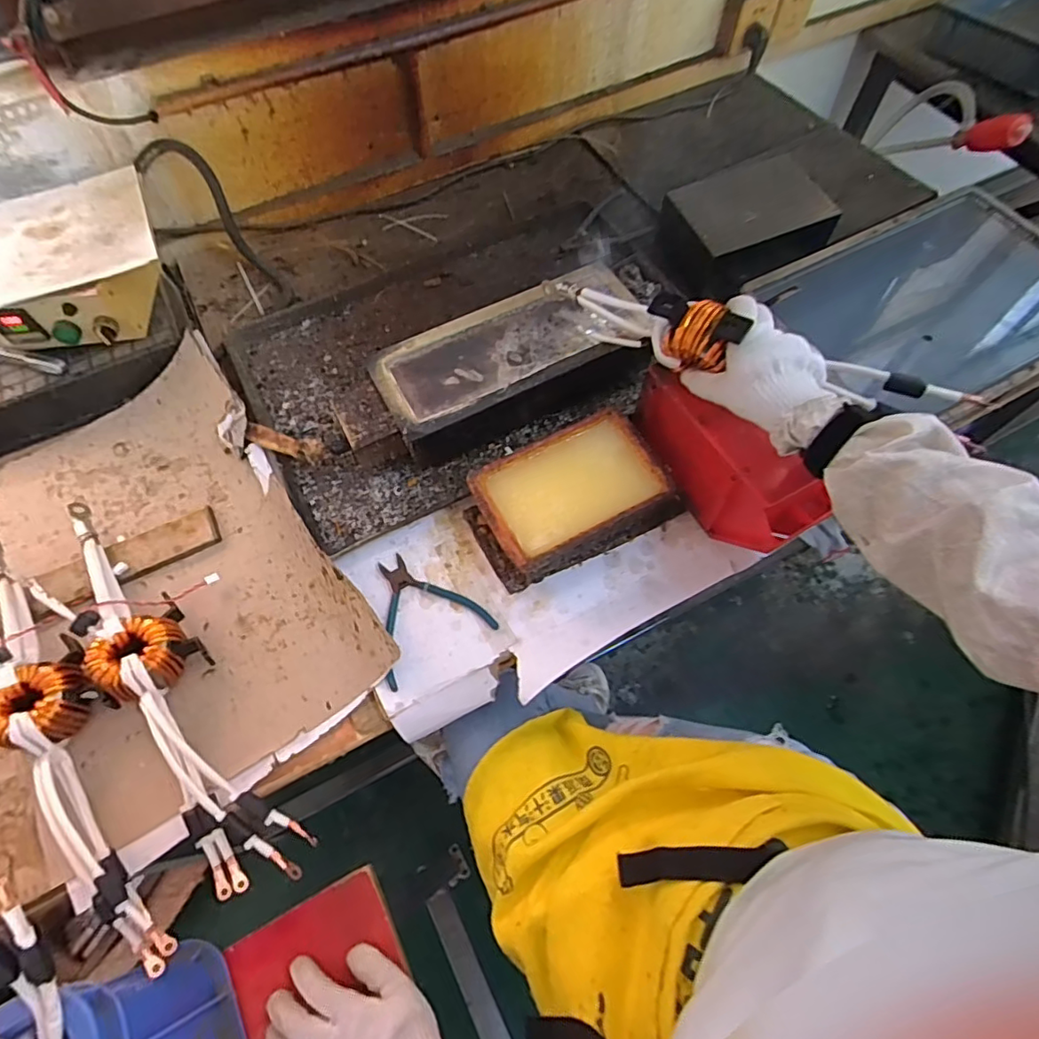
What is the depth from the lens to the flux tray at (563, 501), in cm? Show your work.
Edges: (477, 541), (655, 458)
Actual span across the view ~ 22.7 cm
Span in the image = sqrt((655 - 477)**2 + (541 - 458)**2) = 196 px
Focal length ~ 560 px
Distance from the camera = focal length * actual span / span in the image = 560 * 22.7 / 196 = 64.9 cm
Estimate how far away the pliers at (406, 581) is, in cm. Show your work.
Edges: (388, 687), (497, 620)
Actual span across the view ~ 14.2 cm
Span in the image = sqrt((497 - 388)**2 + (687 - 620)**2) = 128 px
Distance from the camera = focal length * actual span / span in the image = 560 * 14.2 / 128 = 62.1 cm
